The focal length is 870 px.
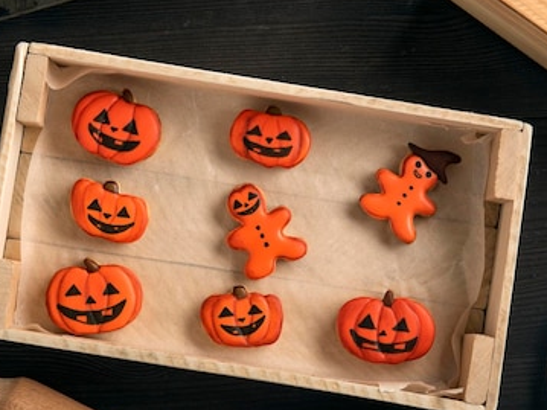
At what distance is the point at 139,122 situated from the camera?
70 centimetres

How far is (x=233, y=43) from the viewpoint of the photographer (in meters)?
0.79

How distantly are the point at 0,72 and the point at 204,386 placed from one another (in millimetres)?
341

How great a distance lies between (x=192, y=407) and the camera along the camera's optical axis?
2.56ft

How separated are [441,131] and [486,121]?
6 cm

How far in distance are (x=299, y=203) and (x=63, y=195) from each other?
0.20 meters

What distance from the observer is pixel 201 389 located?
0.78 m

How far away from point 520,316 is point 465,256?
0.11 m

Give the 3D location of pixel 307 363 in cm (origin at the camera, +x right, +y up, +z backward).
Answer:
(3, -13, -72)

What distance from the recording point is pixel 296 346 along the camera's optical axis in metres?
0.73

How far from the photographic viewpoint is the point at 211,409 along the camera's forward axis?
2.57 ft

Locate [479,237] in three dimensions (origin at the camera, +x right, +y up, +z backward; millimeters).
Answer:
(169, -27, -721)

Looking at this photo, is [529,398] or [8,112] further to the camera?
[529,398]

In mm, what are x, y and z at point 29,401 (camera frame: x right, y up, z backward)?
(-199, -160, -693)

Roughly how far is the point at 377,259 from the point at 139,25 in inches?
11.9

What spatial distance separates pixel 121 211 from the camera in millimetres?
695

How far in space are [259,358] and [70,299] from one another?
163 mm

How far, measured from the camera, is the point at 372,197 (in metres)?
0.72

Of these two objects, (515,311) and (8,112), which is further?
(515,311)

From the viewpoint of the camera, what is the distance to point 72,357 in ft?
2.54
